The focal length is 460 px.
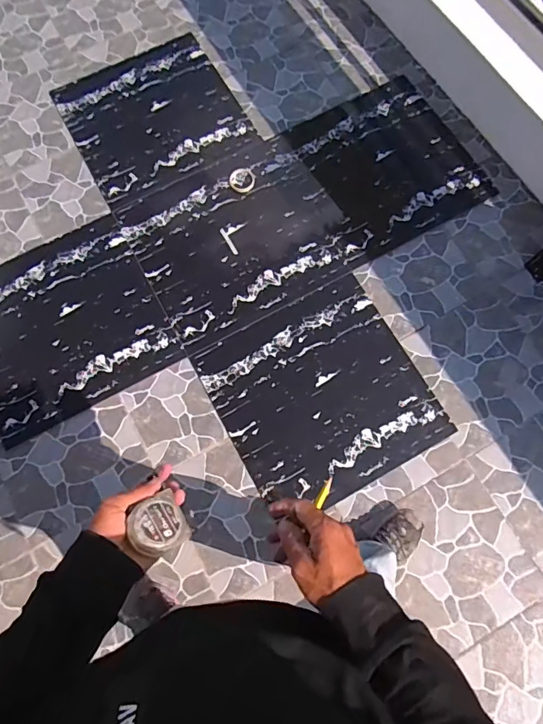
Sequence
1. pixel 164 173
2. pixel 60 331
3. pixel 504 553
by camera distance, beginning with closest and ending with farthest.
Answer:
pixel 504 553 → pixel 60 331 → pixel 164 173

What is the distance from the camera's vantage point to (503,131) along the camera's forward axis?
1.60 metres

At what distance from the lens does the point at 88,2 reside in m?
1.78

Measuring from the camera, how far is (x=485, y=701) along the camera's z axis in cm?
117.7

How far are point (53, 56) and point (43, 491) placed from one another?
157.4 cm

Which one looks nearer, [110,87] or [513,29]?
[513,29]

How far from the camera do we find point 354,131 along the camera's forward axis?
5.390 feet

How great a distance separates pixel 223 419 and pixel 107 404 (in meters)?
0.35

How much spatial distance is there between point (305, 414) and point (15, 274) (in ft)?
3.43

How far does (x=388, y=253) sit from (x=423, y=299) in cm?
19.1

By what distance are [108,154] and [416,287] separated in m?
1.16

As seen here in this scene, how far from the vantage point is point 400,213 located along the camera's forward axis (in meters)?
1.55

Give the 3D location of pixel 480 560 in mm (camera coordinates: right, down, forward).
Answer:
(572, 542, 1264)

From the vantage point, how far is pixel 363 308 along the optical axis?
145.2cm

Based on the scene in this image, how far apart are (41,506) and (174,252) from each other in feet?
2.85

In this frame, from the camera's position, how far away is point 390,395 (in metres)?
1.37

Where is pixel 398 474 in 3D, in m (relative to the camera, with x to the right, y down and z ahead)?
(0.364, 0.324, 1.326)

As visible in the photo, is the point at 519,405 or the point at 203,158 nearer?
the point at 519,405

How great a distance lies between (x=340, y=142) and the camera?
1628 millimetres

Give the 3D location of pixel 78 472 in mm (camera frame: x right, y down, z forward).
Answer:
(-565, 324, 1354)

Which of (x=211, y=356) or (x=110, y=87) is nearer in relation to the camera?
(x=211, y=356)

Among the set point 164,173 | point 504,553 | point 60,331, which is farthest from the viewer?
point 164,173

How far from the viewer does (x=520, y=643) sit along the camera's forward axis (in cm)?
121.2
